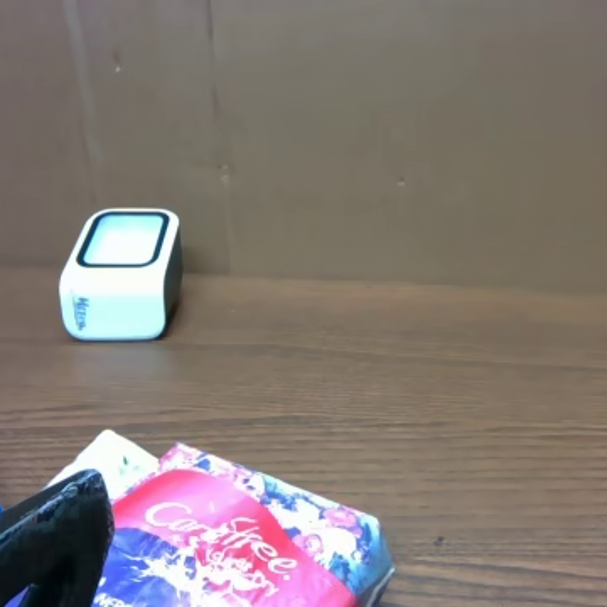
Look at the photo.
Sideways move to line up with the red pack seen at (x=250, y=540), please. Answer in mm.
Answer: left: 52 mm
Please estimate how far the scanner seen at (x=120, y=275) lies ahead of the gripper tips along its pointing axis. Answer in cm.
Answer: 37.0 cm
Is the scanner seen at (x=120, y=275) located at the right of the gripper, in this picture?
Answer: no
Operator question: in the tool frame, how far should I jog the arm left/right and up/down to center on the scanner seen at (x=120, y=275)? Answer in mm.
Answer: left: 222 mm, down: 106 mm
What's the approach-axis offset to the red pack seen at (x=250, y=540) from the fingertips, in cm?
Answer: 9.5 cm
